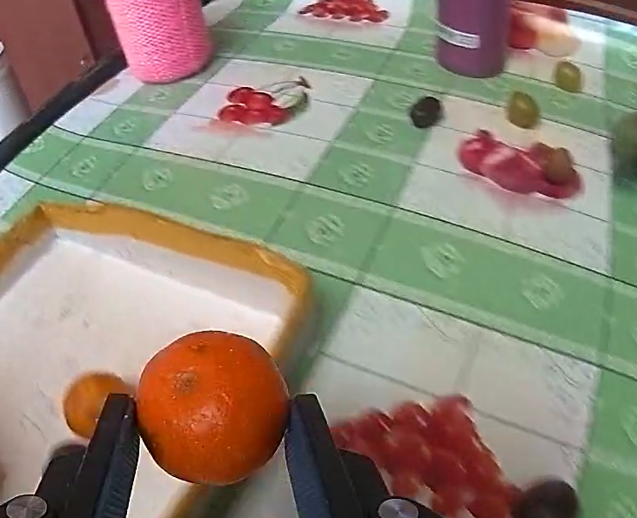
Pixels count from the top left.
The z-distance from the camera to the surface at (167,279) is 11.1 inches.
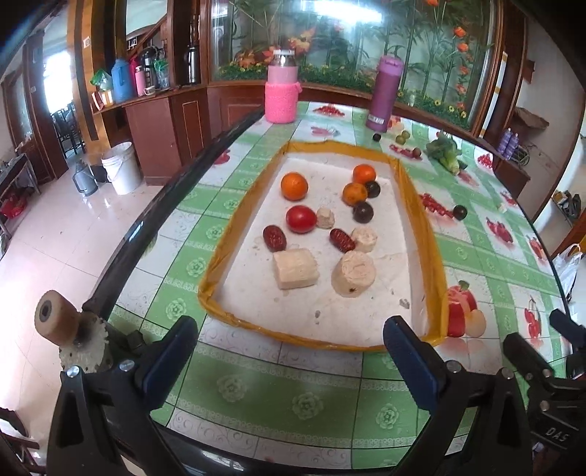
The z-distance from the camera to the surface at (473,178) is 16.8 inches.
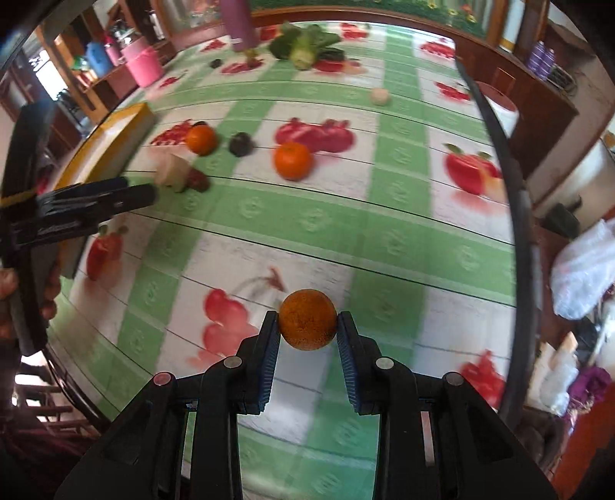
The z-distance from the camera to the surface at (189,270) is 7.2 inches.
